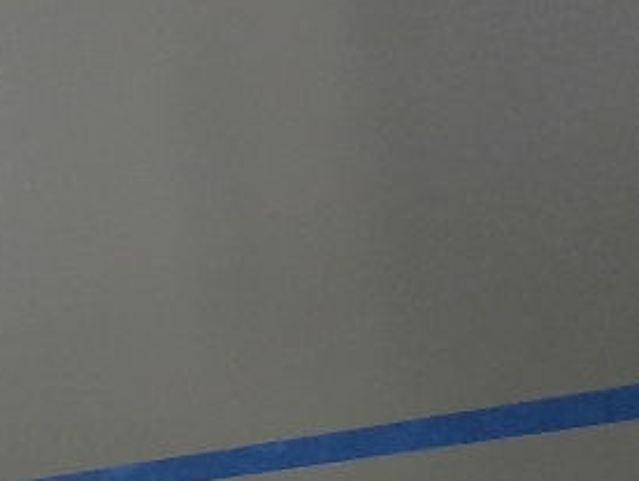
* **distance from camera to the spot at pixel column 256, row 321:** 0.387 meters
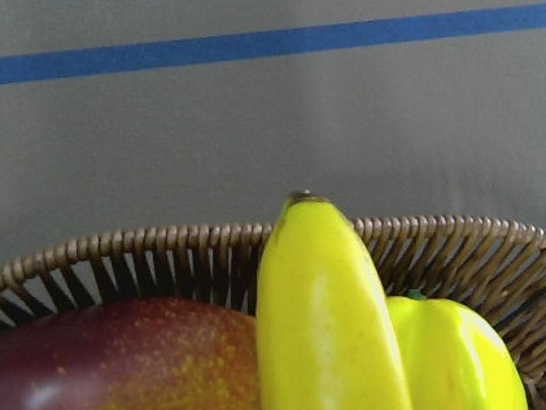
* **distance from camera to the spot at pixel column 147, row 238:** 0.183 meters
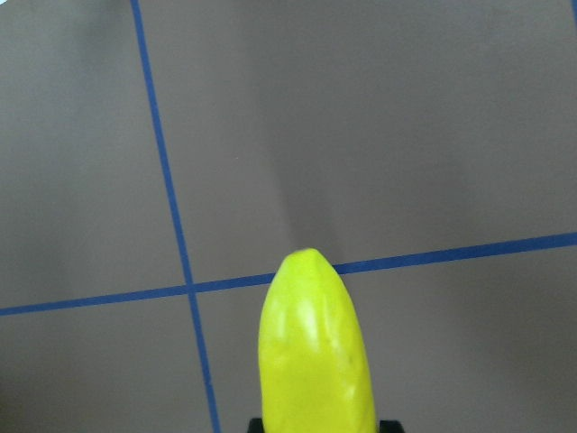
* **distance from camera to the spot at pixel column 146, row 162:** 0.475 meters
